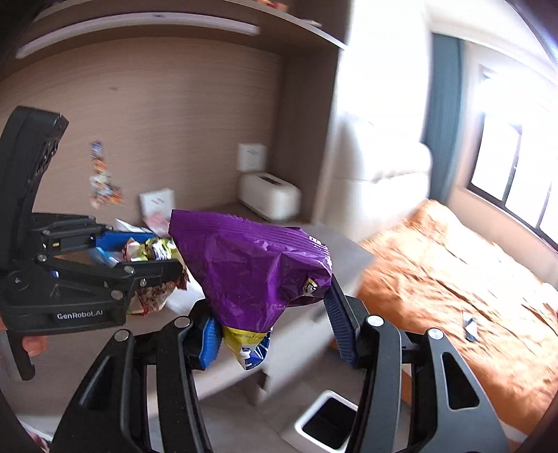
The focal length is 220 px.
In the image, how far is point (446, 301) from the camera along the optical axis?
0.716 meters

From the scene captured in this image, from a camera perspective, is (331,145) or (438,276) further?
(438,276)

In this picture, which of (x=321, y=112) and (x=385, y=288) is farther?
(x=385, y=288)

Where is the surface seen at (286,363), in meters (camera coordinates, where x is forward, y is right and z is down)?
(0.514, 0.023, 0.375)

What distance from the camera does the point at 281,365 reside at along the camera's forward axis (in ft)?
1.635

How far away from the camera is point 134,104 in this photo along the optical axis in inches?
13.63

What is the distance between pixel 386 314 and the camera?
696 millimetres

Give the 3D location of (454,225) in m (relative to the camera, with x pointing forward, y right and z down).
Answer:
(1.315, 1.441, -0.025)

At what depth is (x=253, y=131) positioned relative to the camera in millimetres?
597

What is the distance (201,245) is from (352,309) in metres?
0.069

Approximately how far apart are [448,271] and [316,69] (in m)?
1.159

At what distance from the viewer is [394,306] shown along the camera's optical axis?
69.7 cm

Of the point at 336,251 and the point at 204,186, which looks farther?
the point at 204,186

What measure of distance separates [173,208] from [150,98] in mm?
305

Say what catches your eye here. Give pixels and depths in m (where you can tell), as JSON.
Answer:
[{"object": "purple snack bag", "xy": [251, 268], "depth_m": 0.086}, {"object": "white trash bin", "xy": [328, 423]}, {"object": "orange bed", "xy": [453, 272], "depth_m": 0.894}]

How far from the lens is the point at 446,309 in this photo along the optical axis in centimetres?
67.5

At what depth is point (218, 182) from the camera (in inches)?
23.88

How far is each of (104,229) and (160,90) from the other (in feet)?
1.386
